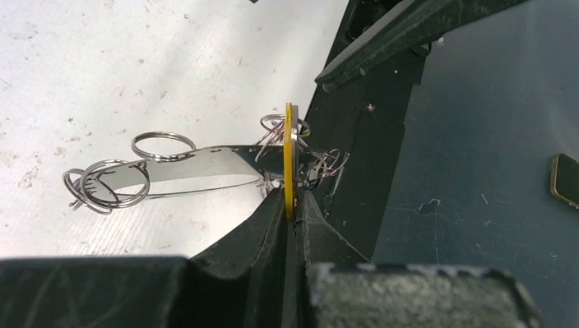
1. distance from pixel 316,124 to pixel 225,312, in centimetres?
Roughly 39.3 centimeters.
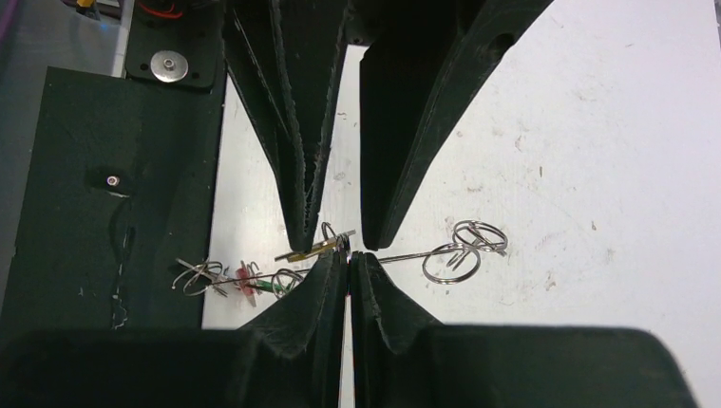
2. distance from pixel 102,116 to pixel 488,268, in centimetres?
Roughly 37.7 centimeters.
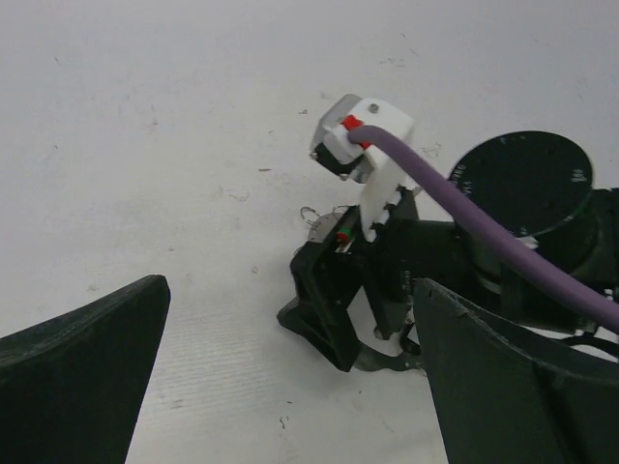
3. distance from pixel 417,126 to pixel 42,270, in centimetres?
Roughly 41.4 centimeters.
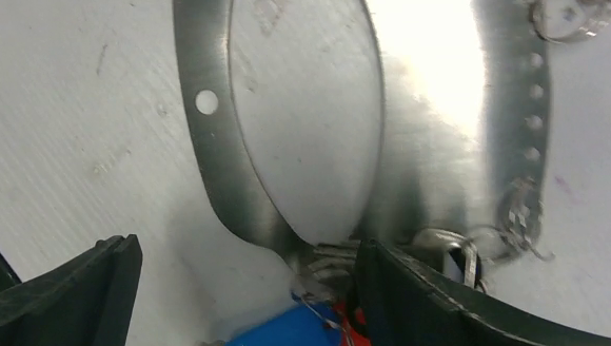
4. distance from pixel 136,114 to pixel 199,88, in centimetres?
Roughly 2.6 centimeters.
